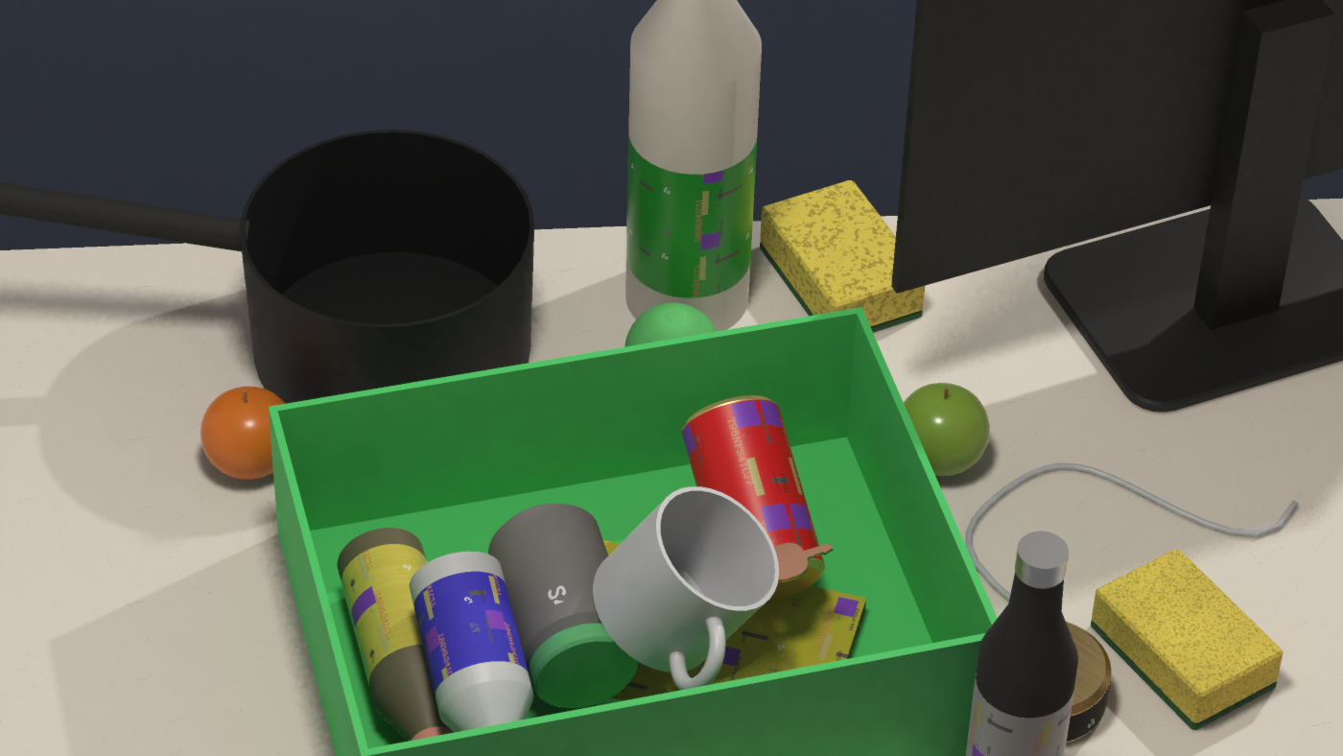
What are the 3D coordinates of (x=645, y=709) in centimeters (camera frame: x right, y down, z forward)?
(-1.6, 19.9, 222.4)

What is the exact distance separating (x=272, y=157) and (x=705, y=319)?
572 mm

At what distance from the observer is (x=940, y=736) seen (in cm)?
231.8

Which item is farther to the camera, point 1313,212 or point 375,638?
point 1313,212

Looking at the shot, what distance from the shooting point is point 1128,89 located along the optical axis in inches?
96.76

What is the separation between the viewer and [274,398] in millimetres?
2492

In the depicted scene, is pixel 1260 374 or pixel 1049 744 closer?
pixel 1049 744

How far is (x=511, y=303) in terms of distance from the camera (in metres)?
2.51

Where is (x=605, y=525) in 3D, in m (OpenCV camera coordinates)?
(-0.044, 0.099, 2.484)

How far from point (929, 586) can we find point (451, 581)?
1.052ft

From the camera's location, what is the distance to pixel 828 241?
2635 millimetres

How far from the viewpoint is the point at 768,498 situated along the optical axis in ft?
7.80

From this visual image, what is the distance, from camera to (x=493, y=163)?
2.57m

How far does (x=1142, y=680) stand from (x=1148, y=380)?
26.9 cm

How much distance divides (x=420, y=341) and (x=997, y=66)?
42.3 cm

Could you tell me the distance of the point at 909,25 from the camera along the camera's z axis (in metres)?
2.94

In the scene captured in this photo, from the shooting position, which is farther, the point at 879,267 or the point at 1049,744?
the point at 879,267
